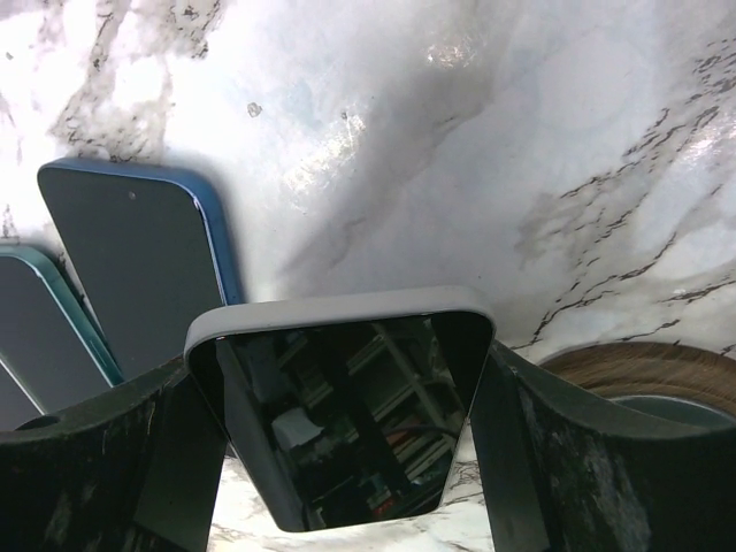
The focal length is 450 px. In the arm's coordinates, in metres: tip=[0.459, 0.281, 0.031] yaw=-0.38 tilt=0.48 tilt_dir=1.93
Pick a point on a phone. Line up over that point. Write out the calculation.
Phone: at (142, 229)
Going straight down, the gripper lands at: (352, 338)
Error right in the picture ≈ -0.077 m
Error up in the picture ≈ 0.028 m
Picture right, in the arm's axes = (cos(yaw), sin(yaw)) = (cos(-0.38), sin(-0.38)) = (0.929, -0.371)
Picture up, in the arm's axes = (-sin(yaw), cos(yaw)) = (0.371, 0.929)
Move = error right × picture right + error up × picture up = -0.077 × (0.929, -0.371) + 0.028 × (0.371, 0.929) = (-0.061, 0.055) m
Target = tip + move = (0.459, 0.281) + (-0.061, 0.055) = (0.398, 0.336) m
Distance to move = √((-0.061)² + 0.055²) = 0.082 m
Lined up before the move (within 0.02 m)? 0.082 ≥ 0.02, so no
